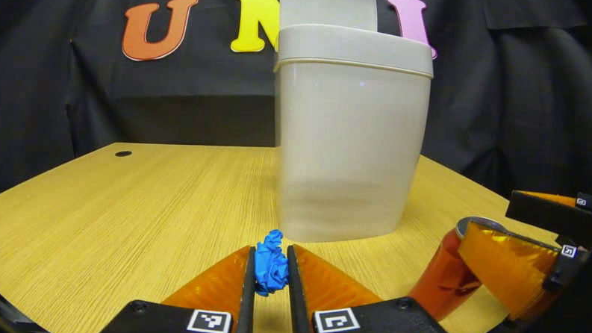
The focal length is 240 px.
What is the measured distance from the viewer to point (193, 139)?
705mm

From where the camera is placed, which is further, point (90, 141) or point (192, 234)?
point (90, 141)

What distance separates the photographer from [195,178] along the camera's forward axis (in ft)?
1.509

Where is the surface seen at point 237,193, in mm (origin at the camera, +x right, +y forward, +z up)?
(-105, 423, -56)

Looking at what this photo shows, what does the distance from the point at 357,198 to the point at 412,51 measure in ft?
0.667

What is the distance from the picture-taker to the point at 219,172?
1.663 feet

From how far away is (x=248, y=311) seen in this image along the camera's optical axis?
0.258 feet

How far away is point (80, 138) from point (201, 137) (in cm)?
52.6

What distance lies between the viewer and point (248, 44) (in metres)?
0.642

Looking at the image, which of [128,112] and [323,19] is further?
[128,112]

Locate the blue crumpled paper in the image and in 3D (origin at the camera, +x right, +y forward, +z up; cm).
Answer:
[270, 262], at (-1.3, 12.8, -6.3)

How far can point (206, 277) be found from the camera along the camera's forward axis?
102mm

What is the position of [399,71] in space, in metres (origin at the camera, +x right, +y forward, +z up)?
(0.114, 0.219, 0.112)

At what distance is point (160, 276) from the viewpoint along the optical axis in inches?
7.87

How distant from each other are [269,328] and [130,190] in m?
0.369

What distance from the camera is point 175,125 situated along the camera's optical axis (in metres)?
0.681

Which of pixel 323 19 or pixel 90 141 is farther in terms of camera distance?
pixel 90 141

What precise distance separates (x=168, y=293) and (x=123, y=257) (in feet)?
0.283

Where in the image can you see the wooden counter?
(119,213)
